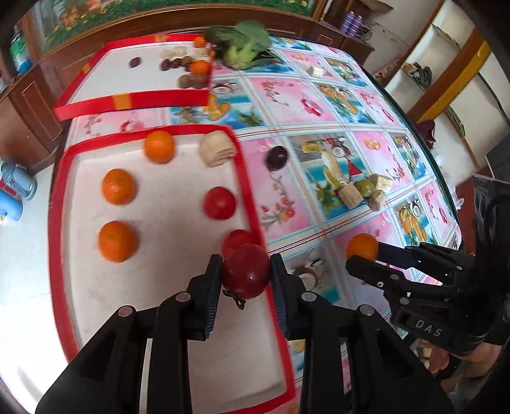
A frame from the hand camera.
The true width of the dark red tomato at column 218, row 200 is 2.9cm.
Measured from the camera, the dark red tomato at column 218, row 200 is 17.3cm away.
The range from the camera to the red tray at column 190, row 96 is 23.1cm.
